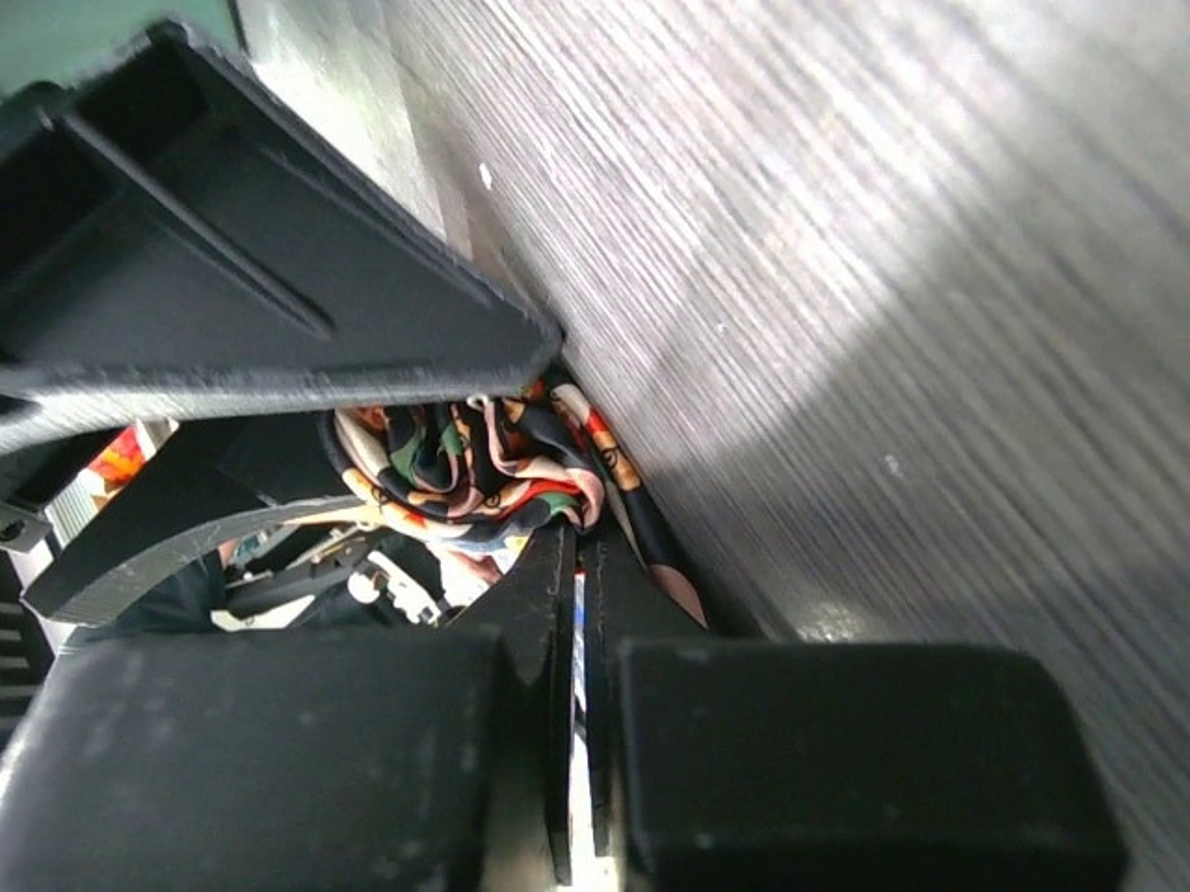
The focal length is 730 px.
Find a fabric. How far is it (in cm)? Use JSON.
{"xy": [469, 474], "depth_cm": 13.8}
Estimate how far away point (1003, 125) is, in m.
0.04
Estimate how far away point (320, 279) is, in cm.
11.9
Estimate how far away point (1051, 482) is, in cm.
4.7
